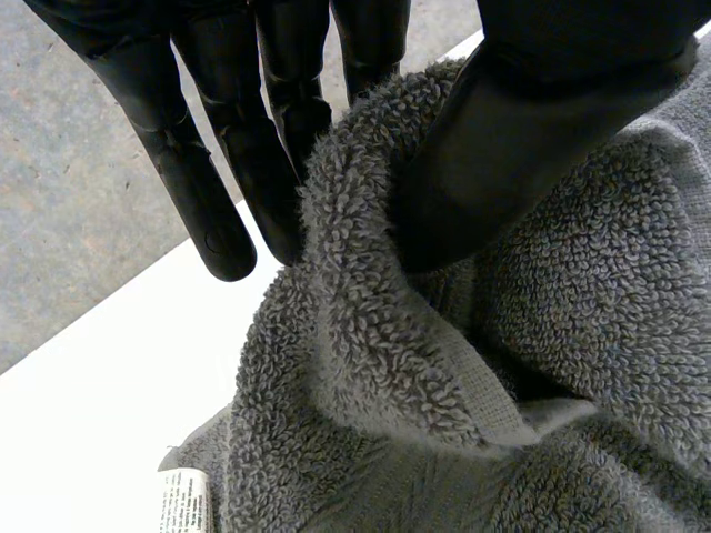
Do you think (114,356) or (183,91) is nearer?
(114,356)

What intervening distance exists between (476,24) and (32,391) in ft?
2.658

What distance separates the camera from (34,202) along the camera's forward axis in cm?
51.1

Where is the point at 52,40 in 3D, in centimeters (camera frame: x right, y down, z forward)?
(-33.4, -25.3, 47.6)

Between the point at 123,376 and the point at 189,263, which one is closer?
the point at 123,376

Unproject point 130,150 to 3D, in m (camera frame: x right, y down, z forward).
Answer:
(-0.282, -0.150, 0.541)

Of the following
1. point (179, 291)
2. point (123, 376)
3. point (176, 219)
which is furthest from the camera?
point (176, 219)

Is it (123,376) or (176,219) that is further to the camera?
(176,219)

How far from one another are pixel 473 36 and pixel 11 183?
68.8 cm

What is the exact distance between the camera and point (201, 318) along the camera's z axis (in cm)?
42.7

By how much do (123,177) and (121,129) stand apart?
5.8 cm

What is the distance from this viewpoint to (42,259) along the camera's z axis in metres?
0.532

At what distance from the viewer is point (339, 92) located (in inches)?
25.31

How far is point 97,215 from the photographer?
1.789 feet

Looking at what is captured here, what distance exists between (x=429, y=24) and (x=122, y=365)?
2.108 feet

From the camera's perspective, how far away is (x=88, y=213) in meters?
0.540

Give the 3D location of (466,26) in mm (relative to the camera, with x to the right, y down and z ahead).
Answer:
(179, -401, 710)

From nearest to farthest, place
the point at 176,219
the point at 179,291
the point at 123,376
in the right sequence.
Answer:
the point at 123,376, the point at 179,291, the point at 176,219

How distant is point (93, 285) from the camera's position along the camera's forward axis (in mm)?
567

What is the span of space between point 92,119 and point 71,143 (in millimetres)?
38

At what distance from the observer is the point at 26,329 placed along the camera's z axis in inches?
21.48

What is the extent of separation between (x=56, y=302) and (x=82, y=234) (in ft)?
0.312

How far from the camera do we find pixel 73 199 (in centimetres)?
52.8
